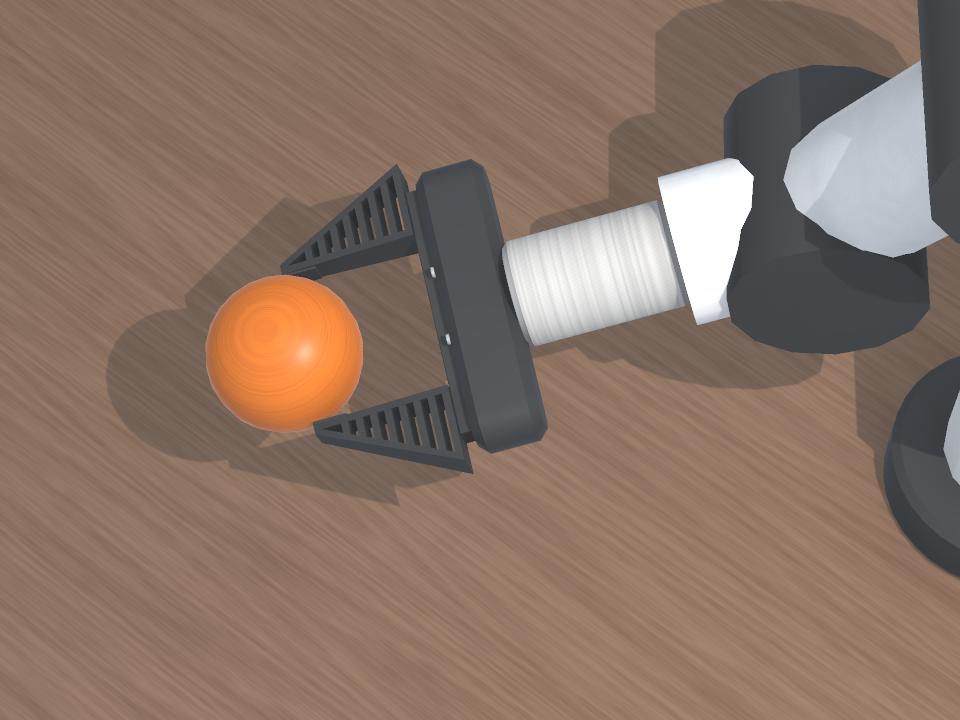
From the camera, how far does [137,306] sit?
1.45 metres

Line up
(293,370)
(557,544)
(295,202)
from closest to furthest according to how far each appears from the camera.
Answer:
1. (293,370)
2. (557,544)
3. (295,202)

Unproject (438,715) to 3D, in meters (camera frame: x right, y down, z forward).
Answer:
(-0.020, 0.169, 1.343)

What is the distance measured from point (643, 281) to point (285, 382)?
0.555 ft

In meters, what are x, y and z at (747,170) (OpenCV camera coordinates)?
(0.121, -0.086, 1.276)

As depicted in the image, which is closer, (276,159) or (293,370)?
(293,370)

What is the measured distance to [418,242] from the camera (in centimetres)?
131.8

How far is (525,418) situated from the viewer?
1275mm

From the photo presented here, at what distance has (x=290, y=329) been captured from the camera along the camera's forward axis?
4.210 feet

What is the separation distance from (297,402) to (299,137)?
258mm

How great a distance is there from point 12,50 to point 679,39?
1.192 ft

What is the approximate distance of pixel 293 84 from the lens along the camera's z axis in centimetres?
152.3

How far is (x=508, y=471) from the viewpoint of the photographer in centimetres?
140.9

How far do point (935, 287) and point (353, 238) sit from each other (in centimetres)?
33.2

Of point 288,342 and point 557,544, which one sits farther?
point 557,544

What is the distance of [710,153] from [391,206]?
25.2 centimetres

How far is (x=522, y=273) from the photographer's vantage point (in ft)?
4.22

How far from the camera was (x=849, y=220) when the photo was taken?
3.989ft

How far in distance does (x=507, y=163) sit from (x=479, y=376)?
0.25 m

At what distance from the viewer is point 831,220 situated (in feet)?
4.03

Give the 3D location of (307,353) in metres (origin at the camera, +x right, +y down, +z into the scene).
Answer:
(-0.078, -0.003, 1.282)

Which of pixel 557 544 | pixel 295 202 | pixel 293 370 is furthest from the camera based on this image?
pixel 295 202

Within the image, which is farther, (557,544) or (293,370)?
(557,544)
